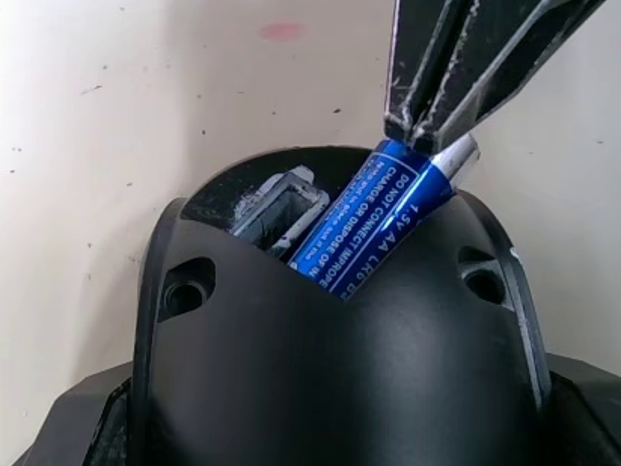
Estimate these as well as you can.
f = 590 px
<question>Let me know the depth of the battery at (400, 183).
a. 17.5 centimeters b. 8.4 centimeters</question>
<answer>b</answer>
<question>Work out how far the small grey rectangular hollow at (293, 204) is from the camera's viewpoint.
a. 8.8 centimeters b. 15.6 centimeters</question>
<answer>a</answer>
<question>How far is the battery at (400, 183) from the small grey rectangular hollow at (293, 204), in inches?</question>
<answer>0.6 inches</answer>
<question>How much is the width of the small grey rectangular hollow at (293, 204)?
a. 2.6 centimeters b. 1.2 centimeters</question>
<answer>b</answer>
